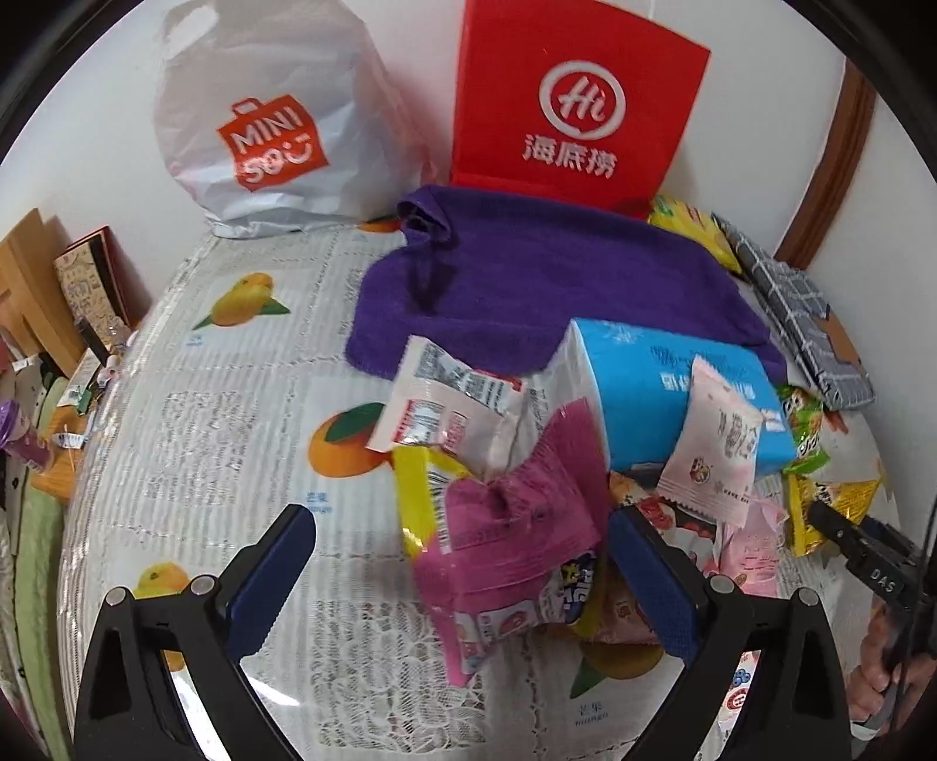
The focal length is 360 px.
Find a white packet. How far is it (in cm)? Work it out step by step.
Pixel: (447, 405)
Edges: (391, 391), (514, 438)
Size in the image = √((514 − 391)² + (438 − 391)²) = 132 px
Actual size ≈ 7.3 cm
Depth = focal length × actual size / size in the image = 360 × 7.3 / 132 = 19.9 cm
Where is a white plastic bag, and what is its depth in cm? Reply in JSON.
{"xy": [284, 127], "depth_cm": 20.9}
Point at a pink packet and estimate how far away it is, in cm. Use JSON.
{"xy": [707, 474], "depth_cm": 12.5}
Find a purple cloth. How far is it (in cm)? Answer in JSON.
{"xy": [489, 276], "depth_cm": 28.3}
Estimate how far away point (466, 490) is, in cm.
13.1
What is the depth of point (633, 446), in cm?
14.3
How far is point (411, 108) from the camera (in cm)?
31.5
